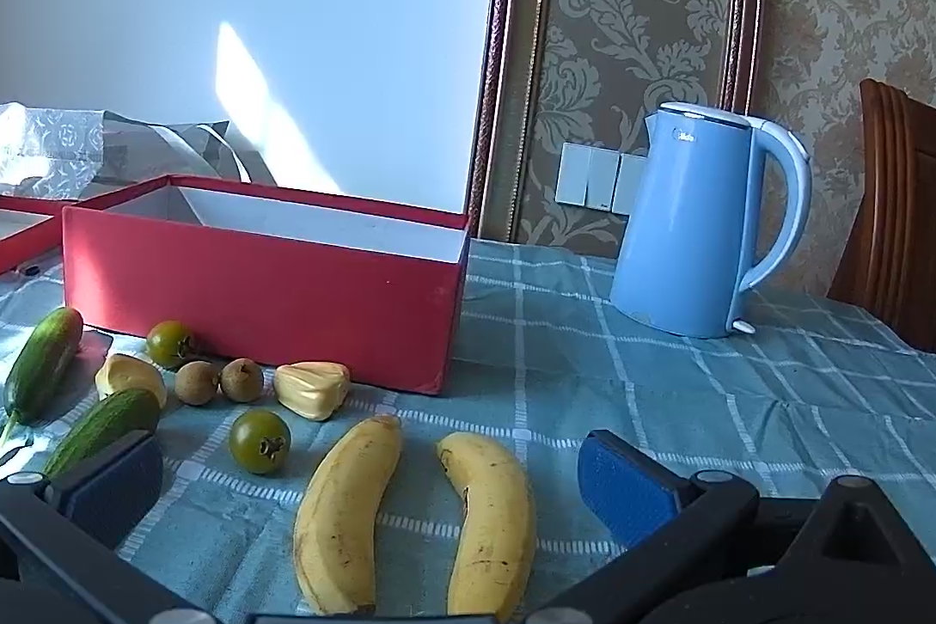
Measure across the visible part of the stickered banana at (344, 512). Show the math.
Physical span ≈ 3.4 cm
Opposite edges: (301, 505), (375, 517)
Span in pixels = √((375 - 301)² + (517 - 505)²) = 75 px
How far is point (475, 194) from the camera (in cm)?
93.2
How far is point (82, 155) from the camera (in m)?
0.740
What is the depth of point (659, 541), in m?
0.071
